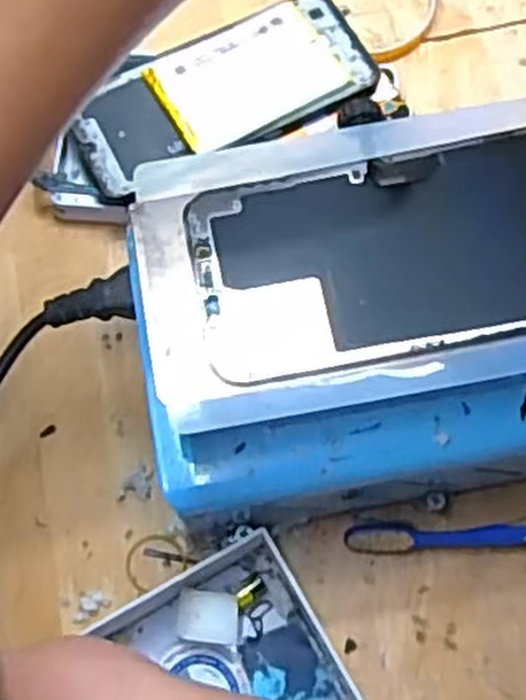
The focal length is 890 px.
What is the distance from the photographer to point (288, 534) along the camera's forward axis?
1.385 ft

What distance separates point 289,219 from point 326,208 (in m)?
0.014

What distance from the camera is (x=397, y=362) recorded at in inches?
12.12

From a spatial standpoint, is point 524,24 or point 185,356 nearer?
point 185,356

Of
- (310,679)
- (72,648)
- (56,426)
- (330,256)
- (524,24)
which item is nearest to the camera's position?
(72,648)

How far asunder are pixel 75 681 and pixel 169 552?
0.141 metres

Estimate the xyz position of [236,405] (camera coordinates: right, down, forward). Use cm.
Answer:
(-0.9, 1.9, 30.6)

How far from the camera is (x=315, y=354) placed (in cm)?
30.8

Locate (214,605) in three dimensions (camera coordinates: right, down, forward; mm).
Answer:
(-21, 109, 381)

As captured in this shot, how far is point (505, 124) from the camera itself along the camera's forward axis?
1.089ft

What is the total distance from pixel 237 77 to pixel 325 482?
9.38 inches

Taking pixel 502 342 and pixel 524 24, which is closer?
pixel 502 342

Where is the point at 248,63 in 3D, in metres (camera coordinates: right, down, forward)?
(-0.008, -0.155, 0.483)

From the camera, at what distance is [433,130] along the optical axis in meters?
0.334

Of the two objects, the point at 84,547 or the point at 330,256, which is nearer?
the point at 330,256

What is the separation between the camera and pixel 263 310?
313mm

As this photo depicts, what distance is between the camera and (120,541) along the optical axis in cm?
42.0

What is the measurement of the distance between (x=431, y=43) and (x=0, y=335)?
0.293m

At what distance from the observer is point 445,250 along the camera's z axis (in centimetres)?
31.9

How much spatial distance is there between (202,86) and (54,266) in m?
0.123

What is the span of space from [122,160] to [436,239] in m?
0.203

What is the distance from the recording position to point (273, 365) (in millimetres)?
308

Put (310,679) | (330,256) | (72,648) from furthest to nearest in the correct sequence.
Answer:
1. (310,679)
2. (330,256)
3. (72,648)
